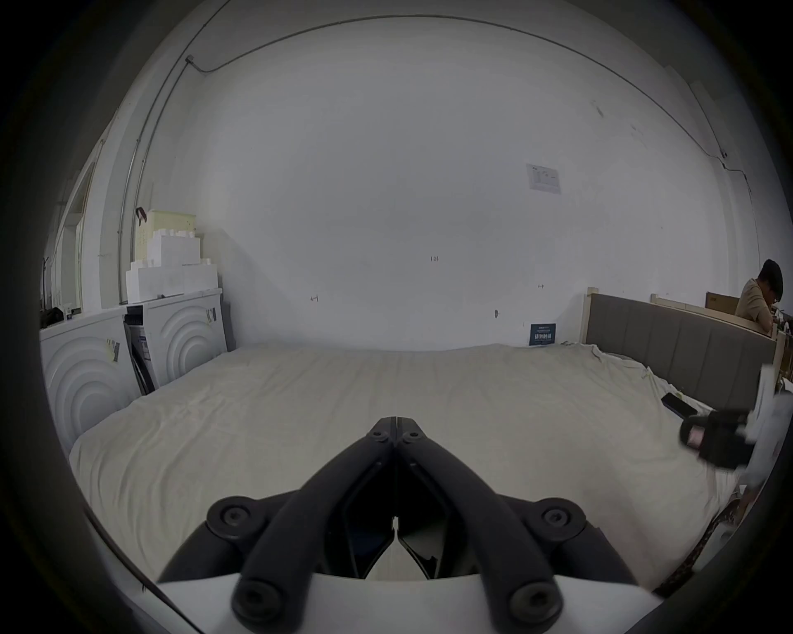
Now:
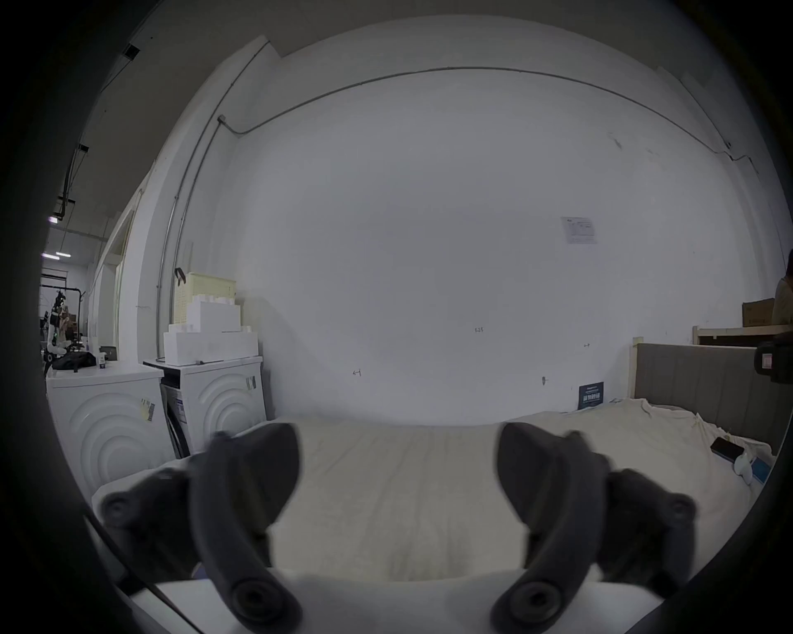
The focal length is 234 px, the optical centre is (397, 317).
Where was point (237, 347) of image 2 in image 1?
[197, 280]
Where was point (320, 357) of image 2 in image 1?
[278, 284]
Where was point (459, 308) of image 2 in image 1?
[416, 237]
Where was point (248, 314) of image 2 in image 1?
[208, 247]
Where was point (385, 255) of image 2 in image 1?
[346, 183]
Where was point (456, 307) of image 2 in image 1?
[413, 235]
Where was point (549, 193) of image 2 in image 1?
[519, 140]
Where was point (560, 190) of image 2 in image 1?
[530, 140]
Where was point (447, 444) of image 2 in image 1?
[400, 365]
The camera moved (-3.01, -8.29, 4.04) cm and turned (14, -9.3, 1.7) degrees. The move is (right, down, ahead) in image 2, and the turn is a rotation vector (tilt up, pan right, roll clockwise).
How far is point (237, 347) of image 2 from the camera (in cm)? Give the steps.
Match in image 1: (197, 280)
Lens distortion: too large to triangulate
Depth ≈ 111.3 cm
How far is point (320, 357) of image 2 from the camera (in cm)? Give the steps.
Match in image 1: (278, 284)
Lens distortion: too large to triangulate
Depth ≈ 128.0 cm
